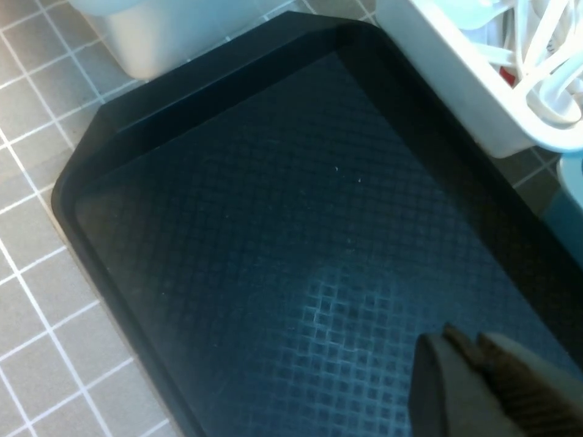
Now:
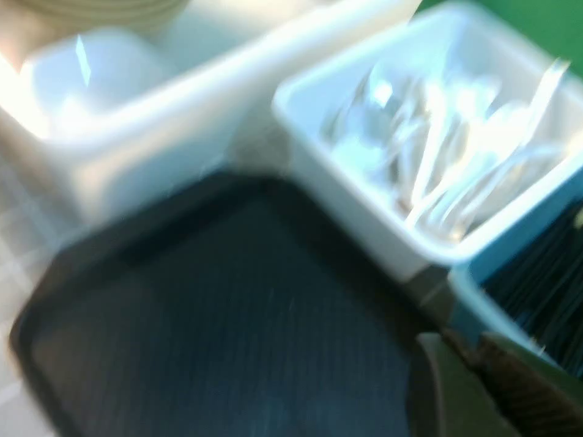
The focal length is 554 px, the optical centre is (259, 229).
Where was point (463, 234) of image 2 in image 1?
[582, 112]
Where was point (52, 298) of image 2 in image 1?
[95, 160]
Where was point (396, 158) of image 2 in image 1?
[509, 11]
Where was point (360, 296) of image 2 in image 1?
[439, 178]
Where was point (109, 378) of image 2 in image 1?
[155, 248]
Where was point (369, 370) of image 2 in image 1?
[437, 263]
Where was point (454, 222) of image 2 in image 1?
[573, 95]
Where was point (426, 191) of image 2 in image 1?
[543, 57]
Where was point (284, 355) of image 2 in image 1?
[343, 239]
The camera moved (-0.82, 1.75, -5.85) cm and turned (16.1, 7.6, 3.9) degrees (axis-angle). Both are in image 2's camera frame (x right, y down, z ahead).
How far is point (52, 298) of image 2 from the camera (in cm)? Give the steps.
In image 1: (95, 160)
Lens distortion: small
Corrected for the turn = (95, 160) rotated by (-16.1, -7.6, -3.9) degrees = (10, 332)
Shift in x = 10 - 52 = -42 px
Pixels from centre = 10 - 259 = -249 px
Depth = (focal length · move right - pixels from centre · move ahead) / shift = (554 · (-0.82) - (-249) · (-5.85)) / (-42) = (-454.28 - 1456.65) / (-42) = -1910.93 / (-42) = 45.5 cm
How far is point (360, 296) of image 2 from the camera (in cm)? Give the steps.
In image 1: (439, 178)
Lens distortion: small
Corrected for the turn = (439, 178) rotated by (-16.1, -7.6, -3.9) degrees = (363, 325)
Shift in y = 325 - 296 = 29 px
Pixels from centre = 325 - 229 = 96 px
Depth = (focal length · move down - pixels from centre · move ahead) / shift = (554 · 1.75 - 96 · (-5.85)) / 29 = (969.5 - (-561.6)) / 29 = 1531.1 / 29 = 52.8 cm
